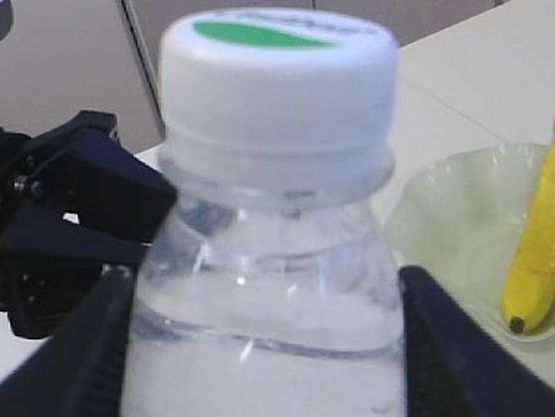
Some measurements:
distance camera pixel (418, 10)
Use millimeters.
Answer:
1742 mm
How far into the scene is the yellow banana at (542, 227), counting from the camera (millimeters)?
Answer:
598 mm
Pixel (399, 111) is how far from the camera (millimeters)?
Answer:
844 mm
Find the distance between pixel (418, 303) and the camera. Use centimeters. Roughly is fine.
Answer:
10 cm
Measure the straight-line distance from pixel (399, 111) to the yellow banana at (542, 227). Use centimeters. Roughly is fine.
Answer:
29 cm
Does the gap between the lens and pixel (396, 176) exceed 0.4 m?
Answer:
Yes
